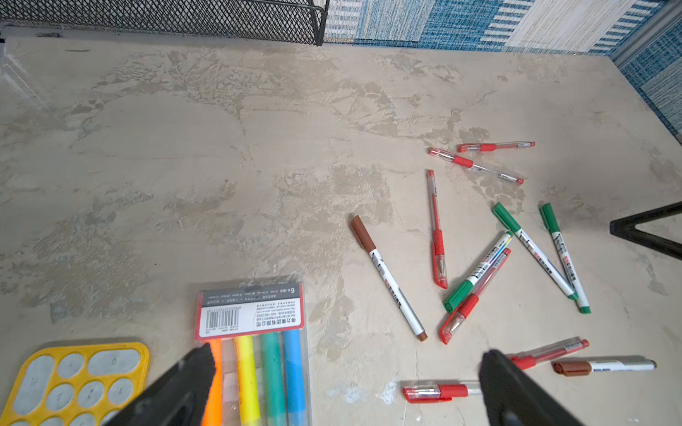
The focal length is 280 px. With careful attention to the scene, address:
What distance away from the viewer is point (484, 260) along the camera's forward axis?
33.1 cm

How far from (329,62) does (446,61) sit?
0.223m

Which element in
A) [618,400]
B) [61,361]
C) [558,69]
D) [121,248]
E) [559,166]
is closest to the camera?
[61,361]

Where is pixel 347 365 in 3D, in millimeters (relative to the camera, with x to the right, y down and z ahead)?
(6, 134, 263)

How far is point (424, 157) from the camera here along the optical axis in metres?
0.388

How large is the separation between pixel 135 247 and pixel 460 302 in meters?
0.334

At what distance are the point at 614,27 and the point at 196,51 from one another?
2.740 ft

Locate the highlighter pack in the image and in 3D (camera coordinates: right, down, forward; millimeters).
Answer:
(261,379), at (-68, 133, 243)

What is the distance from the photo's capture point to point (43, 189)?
0.278 meters

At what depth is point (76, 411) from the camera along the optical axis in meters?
0.209

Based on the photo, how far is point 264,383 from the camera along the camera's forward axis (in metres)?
0.240

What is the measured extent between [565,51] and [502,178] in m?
0.444

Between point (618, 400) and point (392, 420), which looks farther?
point (618, 400)

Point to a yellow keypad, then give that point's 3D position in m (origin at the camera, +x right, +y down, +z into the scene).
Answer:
(78,392), at (-0.195, 0.125, 0.214)

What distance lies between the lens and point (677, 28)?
54.7 cm

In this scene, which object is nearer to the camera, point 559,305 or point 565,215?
point 559,305

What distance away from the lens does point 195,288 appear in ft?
0.876

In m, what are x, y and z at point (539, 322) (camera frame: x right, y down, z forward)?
(0.231, 0.119, 0.320)

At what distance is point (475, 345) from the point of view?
29.4cm
